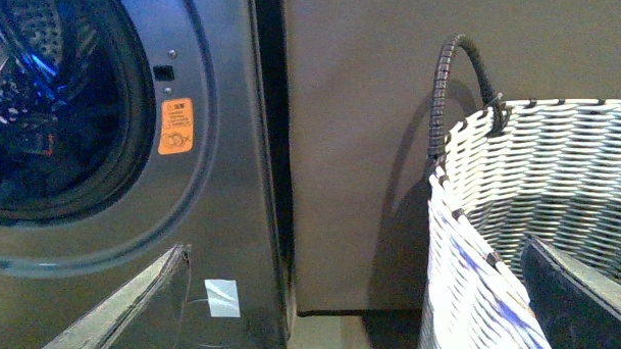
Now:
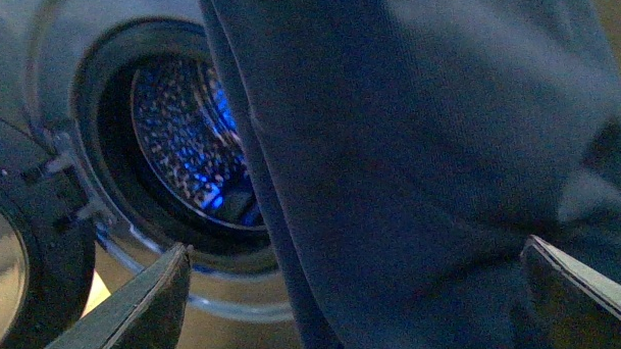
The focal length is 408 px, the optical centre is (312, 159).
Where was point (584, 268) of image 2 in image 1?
on the gripper
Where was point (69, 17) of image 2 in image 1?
out of view
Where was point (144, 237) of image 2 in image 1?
out of view
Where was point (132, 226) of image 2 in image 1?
out of view
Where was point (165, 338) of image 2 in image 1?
on the gripper
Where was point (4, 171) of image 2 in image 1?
out of view
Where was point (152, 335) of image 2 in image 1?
on the gripper
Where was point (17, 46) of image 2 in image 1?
out of view
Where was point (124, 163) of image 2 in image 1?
out of view
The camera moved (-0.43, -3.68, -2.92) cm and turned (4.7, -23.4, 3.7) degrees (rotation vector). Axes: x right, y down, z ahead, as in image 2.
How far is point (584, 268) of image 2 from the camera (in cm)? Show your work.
In image 1: it moves with the camera, so can't triangulate
Depth by eye ~ 8.4 cm
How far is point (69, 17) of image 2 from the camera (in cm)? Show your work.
In image 1: out of view, so can't triangulate
Depth by eye ~ 44.4 cm
